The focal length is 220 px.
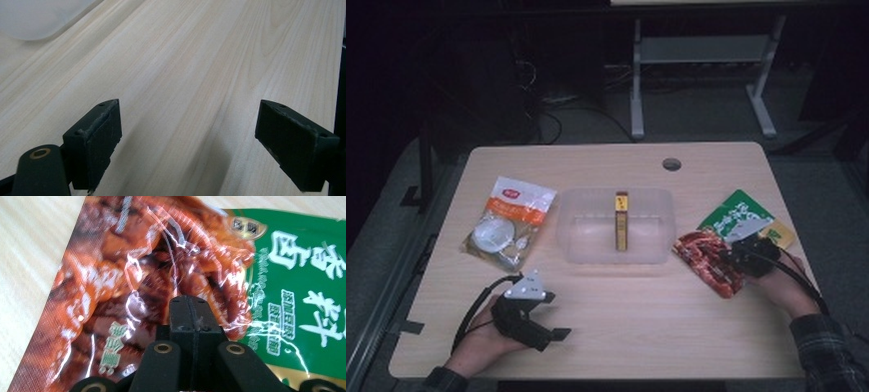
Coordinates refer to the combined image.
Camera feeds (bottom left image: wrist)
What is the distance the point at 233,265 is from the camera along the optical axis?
0.133 meters

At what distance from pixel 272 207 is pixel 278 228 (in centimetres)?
2.2

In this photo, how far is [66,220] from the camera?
12.4 cm

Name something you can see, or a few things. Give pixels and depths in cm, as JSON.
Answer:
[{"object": "red packet", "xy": [118, 277], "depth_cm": 9.5}]

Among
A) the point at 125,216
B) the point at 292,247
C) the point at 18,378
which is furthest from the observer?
the point at 292,247

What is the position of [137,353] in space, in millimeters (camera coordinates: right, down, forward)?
(-15, 24, 88)

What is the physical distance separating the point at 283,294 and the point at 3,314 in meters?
0.153

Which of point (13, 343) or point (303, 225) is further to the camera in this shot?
point (303, 225)

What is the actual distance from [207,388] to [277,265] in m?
0.098

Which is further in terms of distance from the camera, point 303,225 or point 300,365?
point 303,225

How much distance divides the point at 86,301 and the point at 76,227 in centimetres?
5.5

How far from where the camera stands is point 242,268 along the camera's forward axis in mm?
135

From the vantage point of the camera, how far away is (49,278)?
0.111 metres

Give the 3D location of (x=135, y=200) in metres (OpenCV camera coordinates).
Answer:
(-0.021, -0.053, 0.122)

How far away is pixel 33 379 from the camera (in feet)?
0.309

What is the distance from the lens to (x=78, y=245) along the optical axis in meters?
0.120

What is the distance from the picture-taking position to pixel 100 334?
0.087 meters

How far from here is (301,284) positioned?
0.456ft
